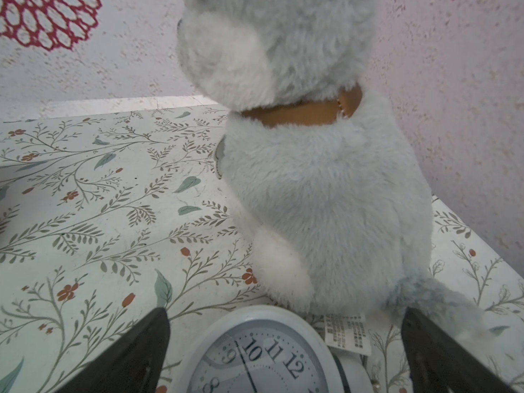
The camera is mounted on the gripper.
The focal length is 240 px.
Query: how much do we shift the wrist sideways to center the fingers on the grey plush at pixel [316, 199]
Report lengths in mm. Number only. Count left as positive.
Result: -15
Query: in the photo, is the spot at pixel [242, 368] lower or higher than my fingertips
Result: Lower
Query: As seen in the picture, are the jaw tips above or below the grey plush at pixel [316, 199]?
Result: Below
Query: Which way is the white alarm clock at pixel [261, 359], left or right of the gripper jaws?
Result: left
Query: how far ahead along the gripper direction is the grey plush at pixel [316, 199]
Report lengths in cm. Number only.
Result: 4.9
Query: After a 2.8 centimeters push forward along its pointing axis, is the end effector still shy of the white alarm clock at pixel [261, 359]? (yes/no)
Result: No
